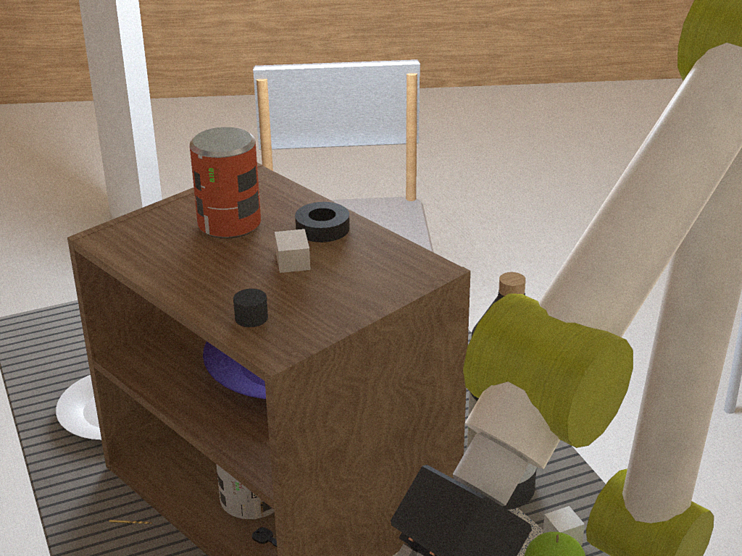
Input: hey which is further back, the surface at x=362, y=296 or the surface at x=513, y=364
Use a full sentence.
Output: Depth comparison of the surface at x=362, y=296 and the surface at x=513, y=364: the farther is the surface at x=362, y=296.
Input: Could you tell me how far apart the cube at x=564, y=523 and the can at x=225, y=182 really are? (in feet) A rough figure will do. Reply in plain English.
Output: Straight-line distance, the cube at x=564, y=523 to the can at x=225, y=182: 2 feet.
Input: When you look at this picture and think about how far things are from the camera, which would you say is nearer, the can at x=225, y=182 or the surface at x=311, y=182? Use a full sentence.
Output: Of the surface at x=311, y=182 and the can at x=225, y=182, the one nearer the lens is the can at x=225, y=182.
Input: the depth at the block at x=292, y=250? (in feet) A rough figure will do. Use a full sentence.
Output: The block at x=292, y=250 appears at a camera distance of 4 feet.
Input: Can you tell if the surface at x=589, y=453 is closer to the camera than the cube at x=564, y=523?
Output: No.
